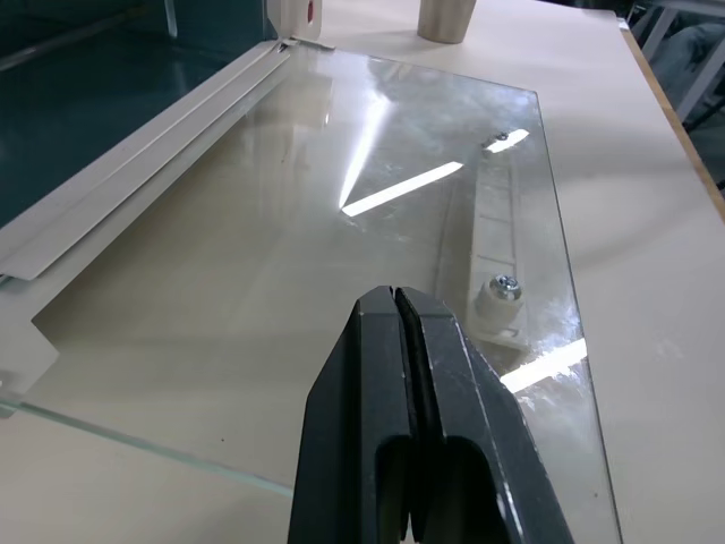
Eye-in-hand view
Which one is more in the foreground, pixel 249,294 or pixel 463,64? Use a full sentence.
Between pixel 463,64 and pixel 249,294, the nearer to the camera turns out to be pixel 249,294.

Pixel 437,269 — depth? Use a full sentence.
The depth of pixel 437,269 is 18.9 centimeters.

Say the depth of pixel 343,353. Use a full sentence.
Along the camera's viewing axis, pixel 343,353 is 7.0 centimeters out.

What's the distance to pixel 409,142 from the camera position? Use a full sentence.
From where the picture was taken, pixel 409,142 is about 26.2 centimeters away.

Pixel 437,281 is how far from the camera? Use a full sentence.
The photo places pixel 437,281 at a depth of 18.3 centimeters.

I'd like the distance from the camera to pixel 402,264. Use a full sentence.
The range from the camera to pixel 402,264 is 18.9 centimeters.

